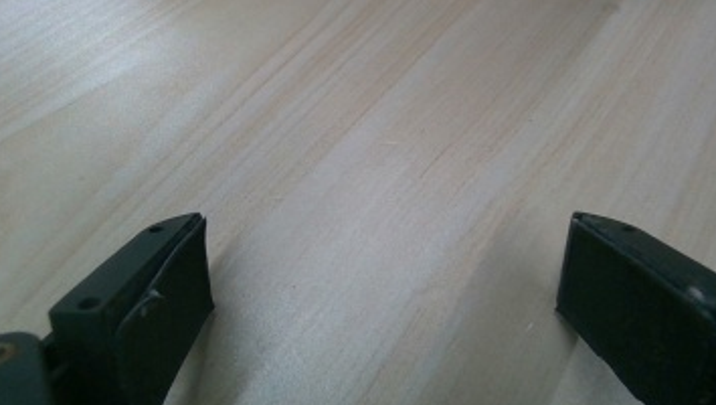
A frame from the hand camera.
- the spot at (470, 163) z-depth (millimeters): 126
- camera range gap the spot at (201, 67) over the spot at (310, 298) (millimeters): 33
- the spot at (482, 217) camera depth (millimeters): 118
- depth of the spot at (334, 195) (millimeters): 118
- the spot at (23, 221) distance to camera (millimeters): 110
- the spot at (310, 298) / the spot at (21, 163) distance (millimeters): 90
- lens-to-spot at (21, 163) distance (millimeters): 118
